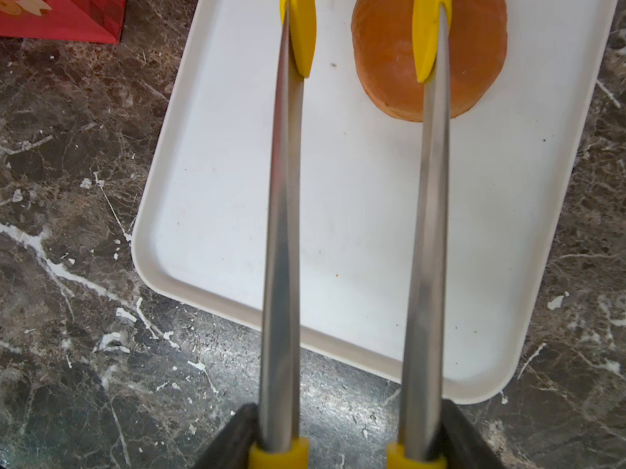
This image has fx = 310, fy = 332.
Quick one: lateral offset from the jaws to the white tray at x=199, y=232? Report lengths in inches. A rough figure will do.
Roughly 4 in to the left for the white tray at x=199, y=232.
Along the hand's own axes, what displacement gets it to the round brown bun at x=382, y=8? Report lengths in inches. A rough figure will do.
In the gripper's own frame, the offset from the fingertips to the round brown bun at x=382, y=8 is 1 in to the right, 5 in up and 5 in forward.
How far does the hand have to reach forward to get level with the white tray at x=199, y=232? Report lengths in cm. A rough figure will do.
14 cm or so.
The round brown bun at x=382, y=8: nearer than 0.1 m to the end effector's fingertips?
No.
